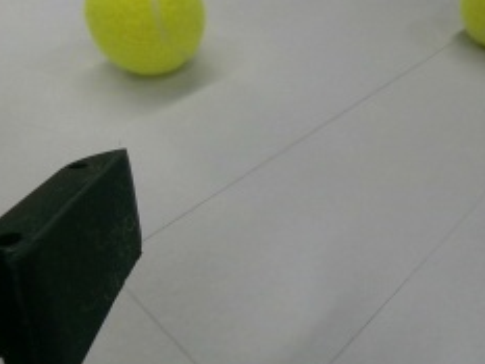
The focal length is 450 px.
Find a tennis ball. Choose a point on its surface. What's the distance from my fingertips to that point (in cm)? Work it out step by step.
Where the fingertips would meet: pixel (321, 192), depth: about 10.8 cm
Tennis ball: pixel (144, 5), depth: about 23.3 cm
Forward = object depth - fingertip depth = 23.3 - 10.8 = 12.5 cm
Right of the fingertips: about -8.6 cm
Down from the fingertips: about -10.3 cm
Straight-line distance = sqrt(forward^2 + right^2 + down^2) = sqrt(12.5^2 + (-8.6)^2 + (-10.3)^2) = 18.3 cm
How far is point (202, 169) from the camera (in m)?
0.220
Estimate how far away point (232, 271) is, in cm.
18.1
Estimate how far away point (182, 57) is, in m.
0.262
